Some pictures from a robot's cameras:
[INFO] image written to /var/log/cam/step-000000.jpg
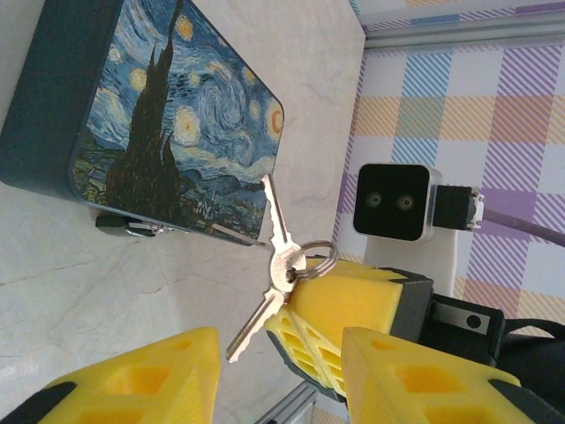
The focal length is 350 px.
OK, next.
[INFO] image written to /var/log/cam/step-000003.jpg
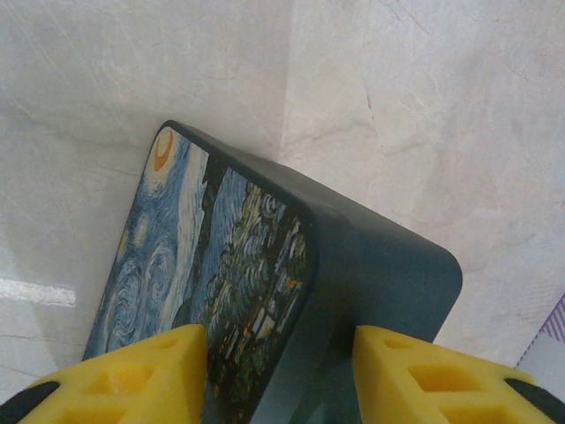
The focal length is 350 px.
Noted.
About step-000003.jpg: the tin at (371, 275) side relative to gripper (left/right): right
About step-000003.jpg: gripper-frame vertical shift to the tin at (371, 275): 1.9 cm up
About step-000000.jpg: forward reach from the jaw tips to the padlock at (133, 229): 14.5 cm
